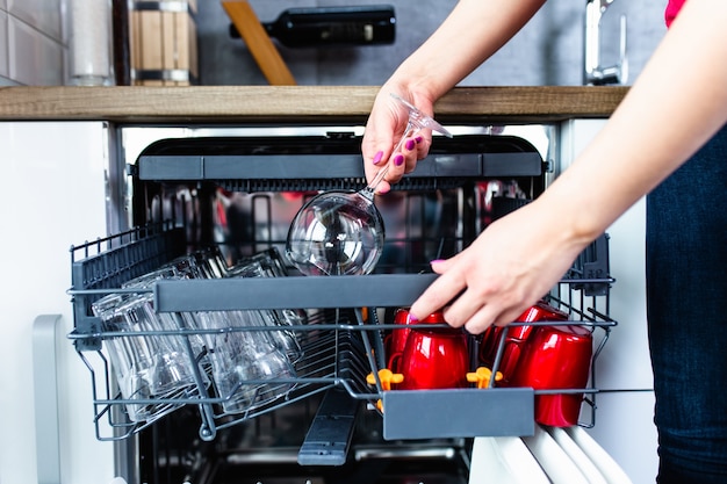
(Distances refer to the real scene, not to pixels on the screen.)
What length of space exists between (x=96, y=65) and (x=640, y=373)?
43.2 inches

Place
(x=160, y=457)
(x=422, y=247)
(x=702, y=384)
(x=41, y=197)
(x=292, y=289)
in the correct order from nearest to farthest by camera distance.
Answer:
(x=292, y=289) → (x=702, y=384) → (x=41, y=197) → (x=160, y=457) → (x=422, y=247)

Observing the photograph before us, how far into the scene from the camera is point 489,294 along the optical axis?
515 mm

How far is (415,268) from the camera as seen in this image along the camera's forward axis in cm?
122

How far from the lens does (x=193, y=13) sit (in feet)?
4.57

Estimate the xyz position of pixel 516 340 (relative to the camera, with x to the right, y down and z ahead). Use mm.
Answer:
(178, 115, 713)

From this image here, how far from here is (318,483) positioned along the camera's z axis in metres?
1.13

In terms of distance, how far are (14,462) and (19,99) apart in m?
0.48

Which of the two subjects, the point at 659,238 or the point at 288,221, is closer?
the point at 659,238

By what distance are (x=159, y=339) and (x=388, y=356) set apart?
287 mm

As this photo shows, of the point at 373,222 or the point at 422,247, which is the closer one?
the point at 373,222

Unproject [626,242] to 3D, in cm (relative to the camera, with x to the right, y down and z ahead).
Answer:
(36, 0, 85)

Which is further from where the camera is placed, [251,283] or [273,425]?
[273,425]

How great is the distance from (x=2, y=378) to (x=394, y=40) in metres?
1.02

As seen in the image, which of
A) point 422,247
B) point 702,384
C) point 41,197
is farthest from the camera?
point 422,247

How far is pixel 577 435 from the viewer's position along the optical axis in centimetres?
64

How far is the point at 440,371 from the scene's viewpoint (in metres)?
0.66

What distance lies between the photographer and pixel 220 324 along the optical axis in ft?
2.53

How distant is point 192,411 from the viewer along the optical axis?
1202 mm

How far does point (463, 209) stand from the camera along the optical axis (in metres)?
1.25

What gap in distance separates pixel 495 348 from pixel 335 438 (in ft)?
0.75

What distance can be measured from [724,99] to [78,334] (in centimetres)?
61

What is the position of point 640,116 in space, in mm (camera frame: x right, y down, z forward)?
(203, -92, 449)
